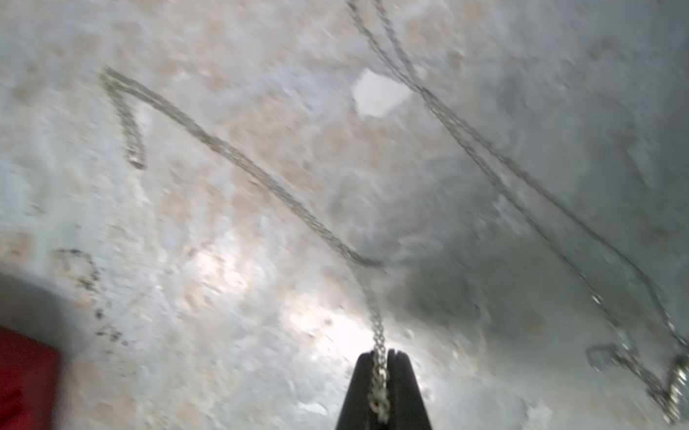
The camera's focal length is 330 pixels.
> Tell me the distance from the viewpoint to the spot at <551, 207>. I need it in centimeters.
9.6 cm
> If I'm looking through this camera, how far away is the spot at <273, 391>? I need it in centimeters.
13.2 cm
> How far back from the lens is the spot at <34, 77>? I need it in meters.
0.129 m
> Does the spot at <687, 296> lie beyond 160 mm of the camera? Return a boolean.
False
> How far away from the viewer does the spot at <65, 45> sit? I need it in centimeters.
12.4 cm
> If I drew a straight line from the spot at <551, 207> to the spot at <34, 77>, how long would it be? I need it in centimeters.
18.5 cm
